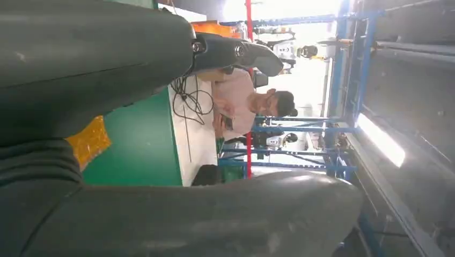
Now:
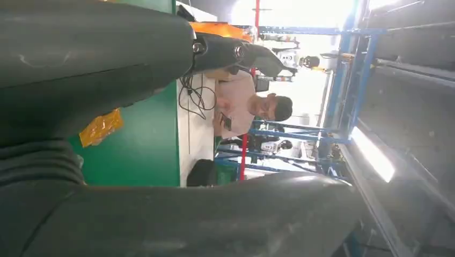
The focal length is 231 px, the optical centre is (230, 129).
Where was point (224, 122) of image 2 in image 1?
[224, 123]
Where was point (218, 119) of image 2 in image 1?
[218, 121]
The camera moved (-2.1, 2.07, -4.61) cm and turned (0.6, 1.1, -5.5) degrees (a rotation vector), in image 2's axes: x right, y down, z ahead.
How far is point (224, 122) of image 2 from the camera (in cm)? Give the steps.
Same point in image 1: (224, 123)
Lens distortion: small
Corrected for the turn = (224, 123) rotated by (-0.6, -1.1, 5.5) degrees = (220, 125)
Shift in x = 220 - 224 = -4 px, too small to triangulate
Depth ≈ 149.7 cm
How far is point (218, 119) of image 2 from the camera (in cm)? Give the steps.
Same point in image 1: (218, 121)
Lens distortion: small
Corrected for the turn = (218, 121) rotated by (-0.6, -1.1, 5.5) degrees = (214, 122)
Shift in x = 214 - 218 = -4 px, too small to triangulate
Depth ≈ 149.9 cm
